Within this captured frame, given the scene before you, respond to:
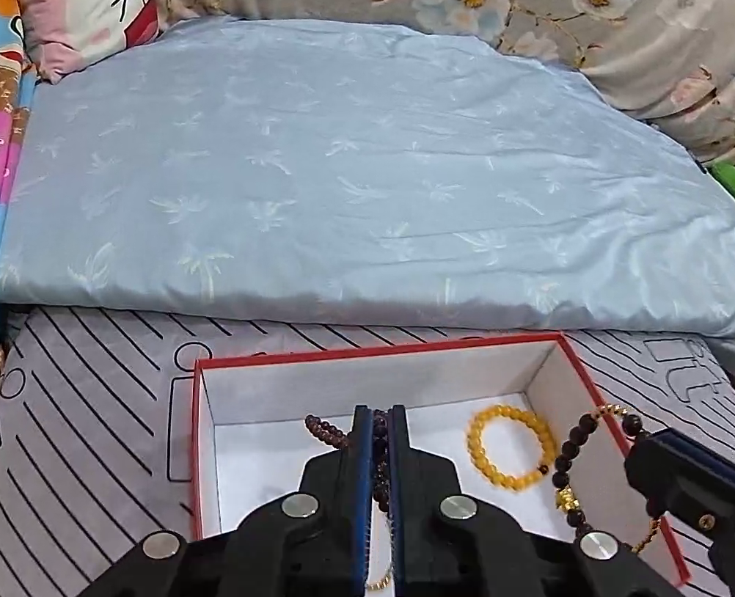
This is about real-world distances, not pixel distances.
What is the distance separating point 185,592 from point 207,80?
2.161ft

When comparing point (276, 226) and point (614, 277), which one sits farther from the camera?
point (614, 277)

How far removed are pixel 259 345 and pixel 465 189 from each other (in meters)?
0.273

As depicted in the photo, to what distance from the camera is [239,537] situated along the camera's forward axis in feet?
0.224

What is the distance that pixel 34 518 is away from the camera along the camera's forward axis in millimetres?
186

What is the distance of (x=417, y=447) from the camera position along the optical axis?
276mm

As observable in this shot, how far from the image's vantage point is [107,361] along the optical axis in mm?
276

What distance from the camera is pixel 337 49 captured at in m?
0.783

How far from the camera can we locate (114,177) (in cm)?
36.8

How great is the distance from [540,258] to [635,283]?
118mm

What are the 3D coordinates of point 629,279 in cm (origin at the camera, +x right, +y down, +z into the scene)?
(26.6, -2.0, 40.4)

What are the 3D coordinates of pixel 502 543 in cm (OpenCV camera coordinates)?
(2.3, 4.2, 6.6)

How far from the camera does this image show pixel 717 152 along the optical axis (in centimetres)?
92.3

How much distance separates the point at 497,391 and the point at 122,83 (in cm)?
63.3

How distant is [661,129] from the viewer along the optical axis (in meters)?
0.973

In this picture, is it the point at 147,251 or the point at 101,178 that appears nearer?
the point at 147,251

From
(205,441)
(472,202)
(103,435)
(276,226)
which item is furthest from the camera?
(472,202)

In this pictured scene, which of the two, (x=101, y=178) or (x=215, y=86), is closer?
(x=101, y=178)

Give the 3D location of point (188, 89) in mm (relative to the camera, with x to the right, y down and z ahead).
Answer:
(-246, -285, 537)

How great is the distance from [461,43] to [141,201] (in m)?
0.831

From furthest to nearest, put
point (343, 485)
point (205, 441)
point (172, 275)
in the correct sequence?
point (172, 275) > point (205, 441) > point (343, 485)

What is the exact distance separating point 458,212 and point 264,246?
19.2cm

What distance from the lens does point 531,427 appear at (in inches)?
11.65
